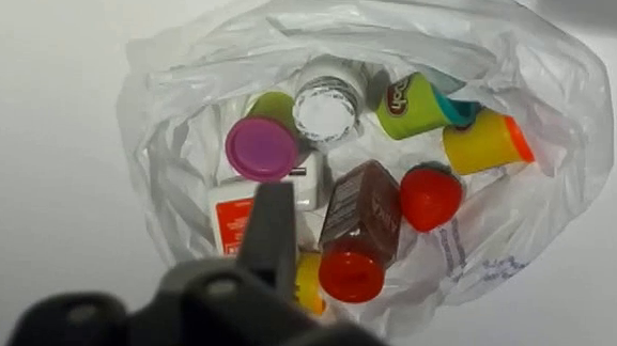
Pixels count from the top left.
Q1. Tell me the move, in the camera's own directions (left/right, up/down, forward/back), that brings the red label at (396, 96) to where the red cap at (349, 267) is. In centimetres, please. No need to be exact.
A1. 3 cm to the left / 11 cm down / 5 cm back

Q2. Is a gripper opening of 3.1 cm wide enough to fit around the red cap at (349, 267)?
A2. no

